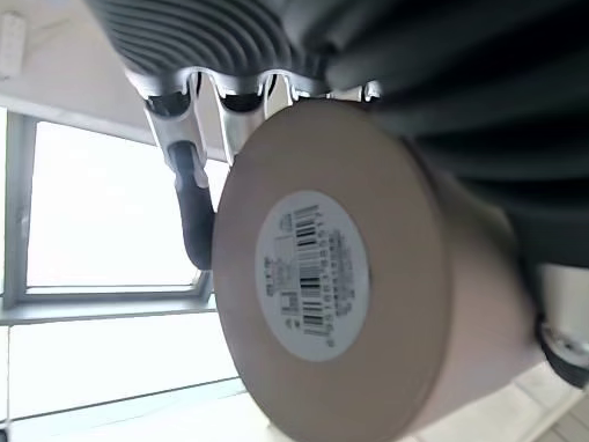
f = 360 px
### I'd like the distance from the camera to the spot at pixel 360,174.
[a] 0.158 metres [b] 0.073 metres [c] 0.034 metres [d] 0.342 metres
[b]

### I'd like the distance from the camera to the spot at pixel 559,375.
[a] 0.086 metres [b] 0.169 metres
[a]

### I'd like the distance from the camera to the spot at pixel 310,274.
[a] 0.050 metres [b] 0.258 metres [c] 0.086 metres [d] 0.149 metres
[c]

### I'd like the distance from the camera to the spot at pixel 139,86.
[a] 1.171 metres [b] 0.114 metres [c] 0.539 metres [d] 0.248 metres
[b]

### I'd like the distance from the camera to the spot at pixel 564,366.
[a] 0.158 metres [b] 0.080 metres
[b]

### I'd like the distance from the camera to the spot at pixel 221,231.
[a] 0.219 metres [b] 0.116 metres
[b]

